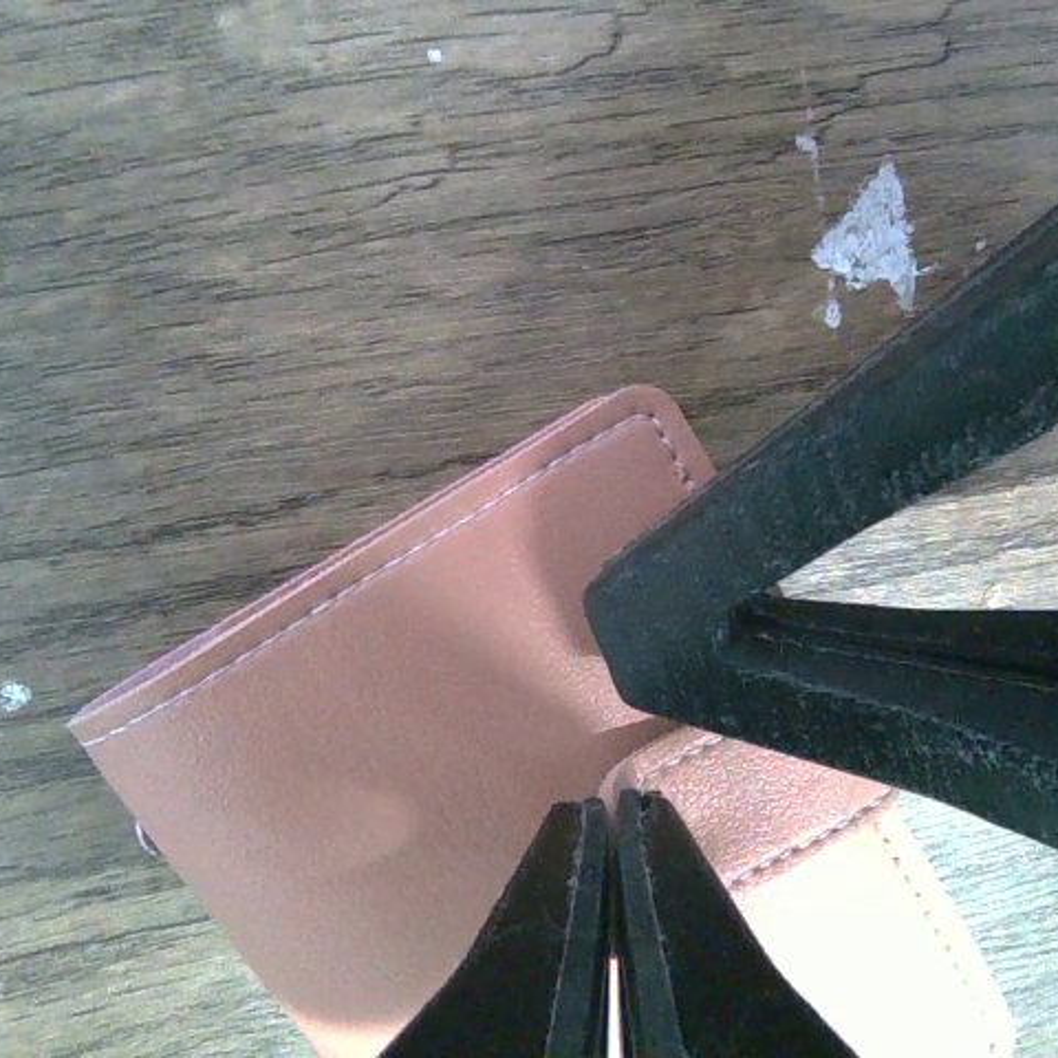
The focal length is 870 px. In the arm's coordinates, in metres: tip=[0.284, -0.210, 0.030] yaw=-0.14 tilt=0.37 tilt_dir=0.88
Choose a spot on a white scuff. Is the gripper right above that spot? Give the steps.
White scuff: at (867, 247)
Spot straight below the gripper: (579, 770)
Offset right in the image ≈ 0.040 m
Offset up in the image ≈ 0.070 m
Image right, in the arm's axes = (cos(yaw), sin(yaw)) = (cos(-0.14), sin(-0.14)) = (0.990, -0.140)
Image up, in the arm's axes = (-sin(yaw), cos(yaw)) = (0.140, 0.990)
Move = offset right * image right + offset up * image up = 0.040 * (0.990, -0.140) + 0.070 * (0.140, 0.990) = (0.049, 0.064) m
New position = tip + move = (0.284, -0.210) + (0.049, 0.064) = (0.333, -0.146) m
Length of the move = sqrt(0.049^2 + 0.064^2) = 0.081 m
Lined up (within 0.02 m)? 0.081 >= 0.02, so no
